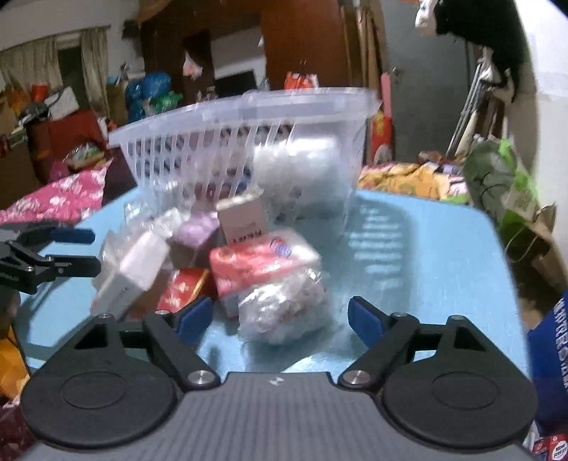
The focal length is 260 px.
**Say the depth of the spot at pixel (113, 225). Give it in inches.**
13.2 in

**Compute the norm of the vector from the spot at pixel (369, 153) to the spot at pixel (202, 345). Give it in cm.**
246.8 cm

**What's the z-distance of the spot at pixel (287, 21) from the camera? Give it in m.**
1.808 m

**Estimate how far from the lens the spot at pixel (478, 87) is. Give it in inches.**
41.1 in

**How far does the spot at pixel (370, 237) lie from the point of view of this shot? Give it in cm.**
24.3 cm

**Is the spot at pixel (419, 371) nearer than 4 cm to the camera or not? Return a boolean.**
false

